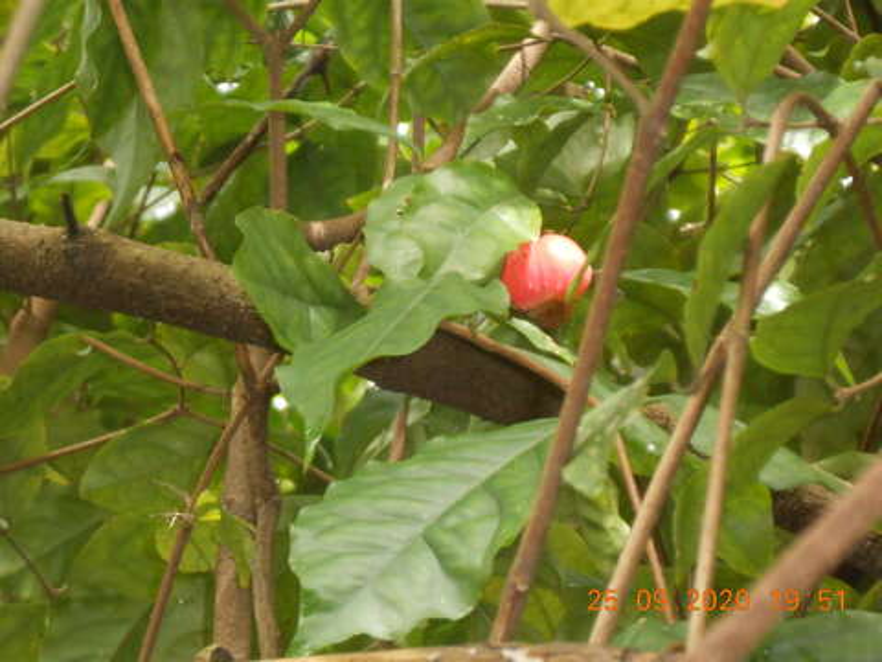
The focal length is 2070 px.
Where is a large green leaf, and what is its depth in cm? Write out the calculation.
Pixel: (423, 528)
Opposite edges: (294, 642), (644, 381)
Size in the image = √((644 − 294)² + (642 − 381)²) = 437 px
Physical size ≈ 16.6 cm
Depth = focal length × physical size ÷ size in the image = 2070 × 16.6 ÷ 437 = 78.6 cm
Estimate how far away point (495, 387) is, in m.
0.99
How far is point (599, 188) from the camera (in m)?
1.13
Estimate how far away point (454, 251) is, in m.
0.94
